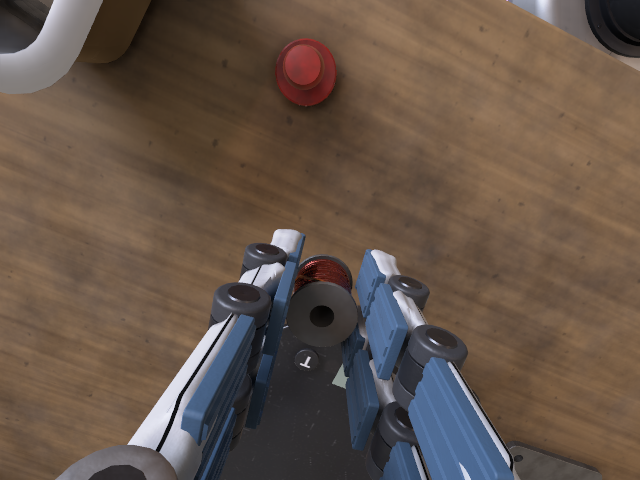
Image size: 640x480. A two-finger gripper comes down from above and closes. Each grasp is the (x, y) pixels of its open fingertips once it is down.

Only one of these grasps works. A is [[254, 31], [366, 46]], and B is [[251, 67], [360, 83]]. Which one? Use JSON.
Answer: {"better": "B", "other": "slips"}

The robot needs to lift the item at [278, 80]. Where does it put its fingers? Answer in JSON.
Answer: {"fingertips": [[263, 95], [350, 52]]}

